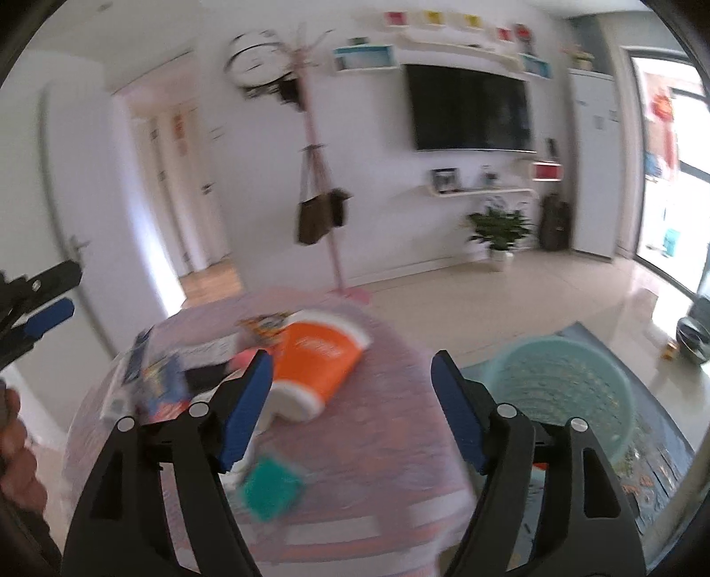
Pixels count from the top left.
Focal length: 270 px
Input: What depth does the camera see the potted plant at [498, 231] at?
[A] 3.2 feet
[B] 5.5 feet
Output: [B] 5.5 feet
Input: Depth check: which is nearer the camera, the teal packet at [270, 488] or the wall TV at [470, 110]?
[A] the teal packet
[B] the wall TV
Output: [A] the teal packet
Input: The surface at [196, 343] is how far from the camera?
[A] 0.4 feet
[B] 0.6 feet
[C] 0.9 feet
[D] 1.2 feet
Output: [D] 1.2 feet
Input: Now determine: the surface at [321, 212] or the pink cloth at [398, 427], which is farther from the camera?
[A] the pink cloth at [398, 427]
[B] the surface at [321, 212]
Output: [B] the surface at [321, 212]
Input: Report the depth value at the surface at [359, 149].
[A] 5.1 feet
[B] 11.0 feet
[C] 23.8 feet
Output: [A] 5.1 feet
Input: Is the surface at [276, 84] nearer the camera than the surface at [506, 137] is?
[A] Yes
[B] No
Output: [A] Yes
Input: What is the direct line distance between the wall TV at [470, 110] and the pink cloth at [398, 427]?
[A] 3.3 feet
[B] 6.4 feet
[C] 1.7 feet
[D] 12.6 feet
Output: [B] 6.4 feet
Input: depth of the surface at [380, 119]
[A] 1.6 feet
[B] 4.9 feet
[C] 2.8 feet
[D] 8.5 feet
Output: [B] 4.9 feet
